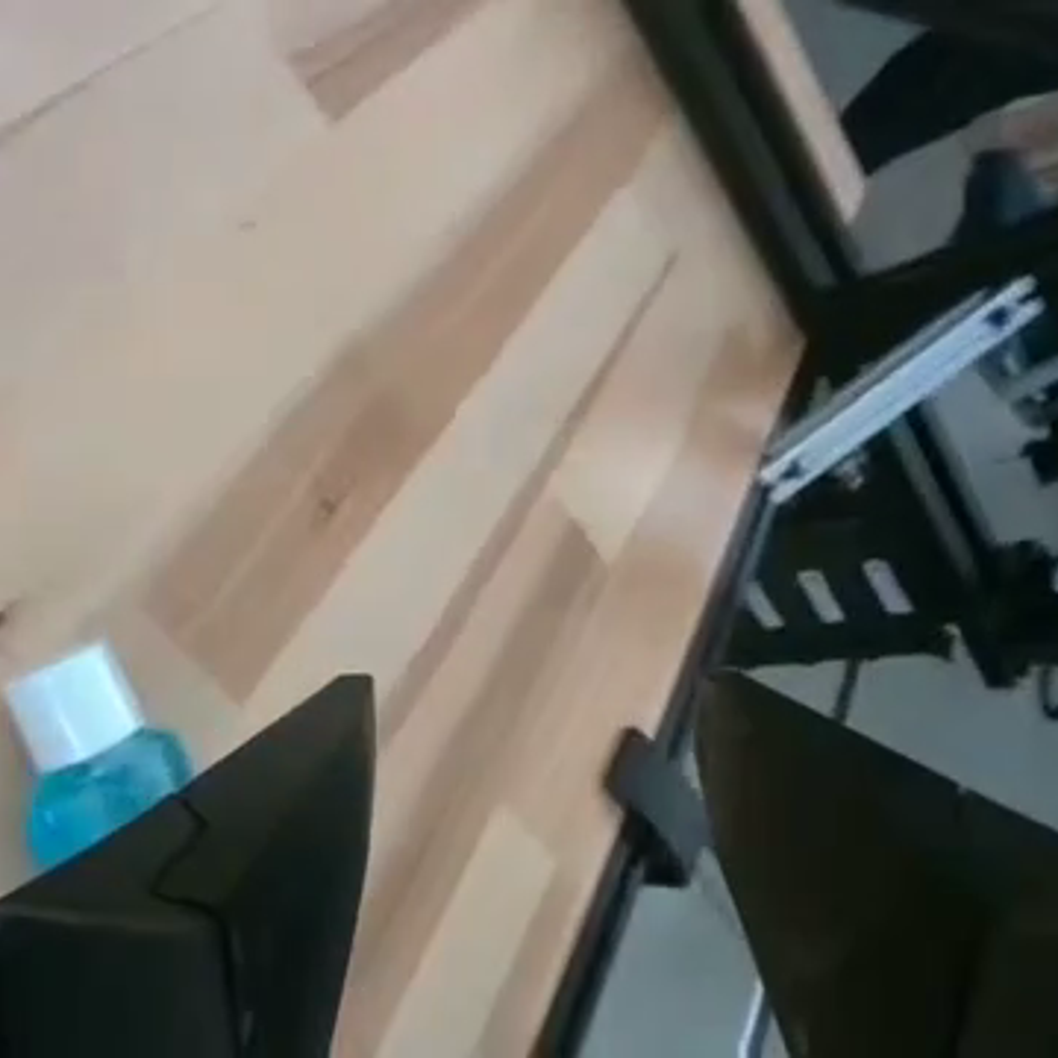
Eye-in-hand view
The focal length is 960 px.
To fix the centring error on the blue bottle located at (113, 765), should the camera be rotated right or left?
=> Left
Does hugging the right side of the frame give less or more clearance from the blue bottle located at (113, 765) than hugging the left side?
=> More
